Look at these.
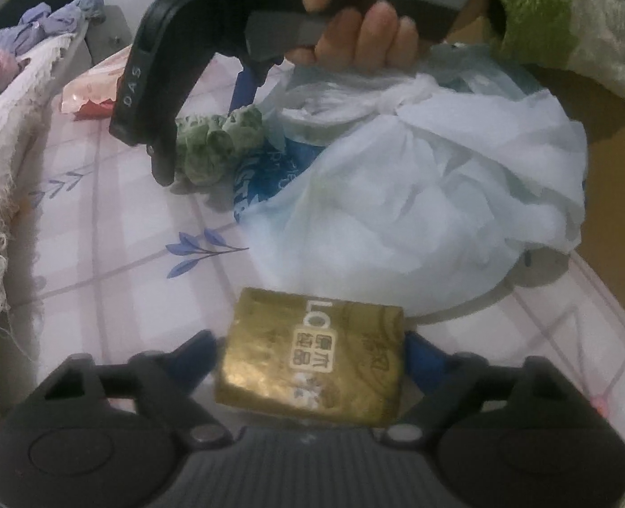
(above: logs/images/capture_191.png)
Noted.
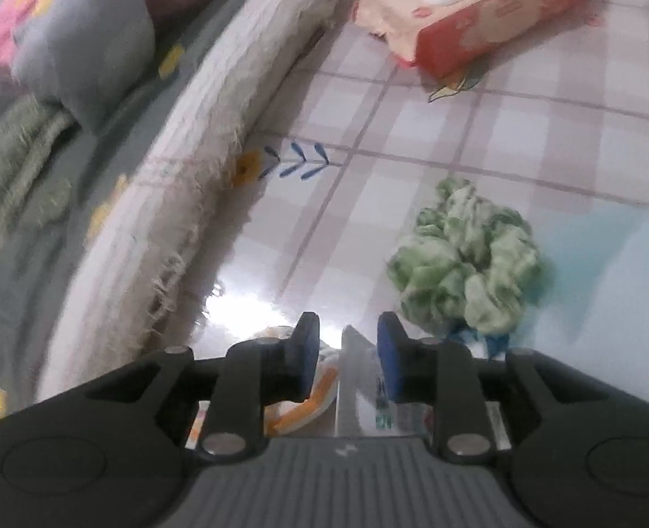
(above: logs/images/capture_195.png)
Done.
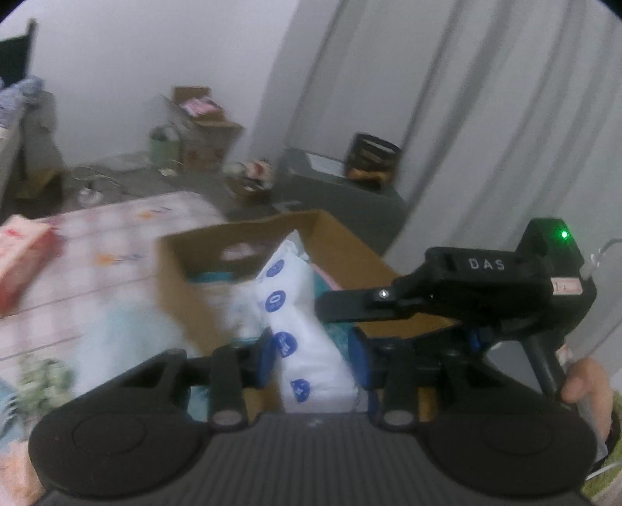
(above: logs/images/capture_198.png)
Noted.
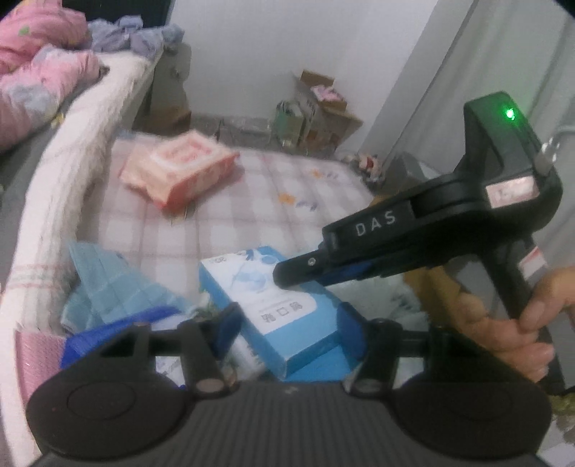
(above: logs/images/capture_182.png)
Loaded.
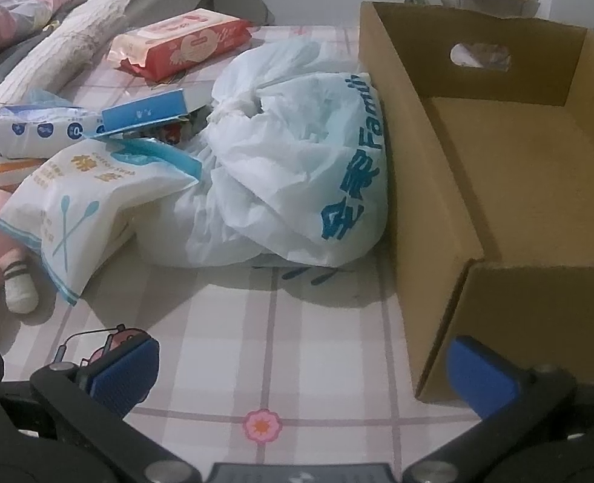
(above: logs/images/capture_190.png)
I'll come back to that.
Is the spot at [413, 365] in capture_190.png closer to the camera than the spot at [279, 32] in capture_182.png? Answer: yes
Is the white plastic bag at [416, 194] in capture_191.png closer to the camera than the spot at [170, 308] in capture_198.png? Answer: yes
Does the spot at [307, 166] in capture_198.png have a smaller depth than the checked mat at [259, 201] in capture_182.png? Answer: no
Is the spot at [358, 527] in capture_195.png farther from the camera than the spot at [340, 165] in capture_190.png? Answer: no
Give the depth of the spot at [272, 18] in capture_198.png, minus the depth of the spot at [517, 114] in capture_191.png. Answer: 40.0 in
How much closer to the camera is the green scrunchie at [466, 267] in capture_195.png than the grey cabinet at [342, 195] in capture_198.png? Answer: 37.2 in
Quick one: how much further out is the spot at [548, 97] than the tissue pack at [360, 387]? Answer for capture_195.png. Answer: about 3.4 in
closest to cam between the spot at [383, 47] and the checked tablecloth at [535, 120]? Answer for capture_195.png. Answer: the checked tablecloth at [535, 120]
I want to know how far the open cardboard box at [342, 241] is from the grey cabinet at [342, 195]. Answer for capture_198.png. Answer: about 28.1 in
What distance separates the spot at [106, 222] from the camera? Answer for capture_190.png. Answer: about 9.4 in
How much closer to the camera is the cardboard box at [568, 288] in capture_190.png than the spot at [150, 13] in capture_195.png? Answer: 10.6 in
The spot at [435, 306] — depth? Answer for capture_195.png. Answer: about 7.7 in
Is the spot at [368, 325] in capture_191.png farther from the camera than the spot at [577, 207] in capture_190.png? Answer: no
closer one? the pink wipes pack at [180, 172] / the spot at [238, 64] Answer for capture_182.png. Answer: the pink wipes pack at [180, 172]
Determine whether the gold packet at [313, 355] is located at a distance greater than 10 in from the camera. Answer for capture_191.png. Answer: no
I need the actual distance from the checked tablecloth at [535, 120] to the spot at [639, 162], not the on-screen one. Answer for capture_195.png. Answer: about 3.1 in
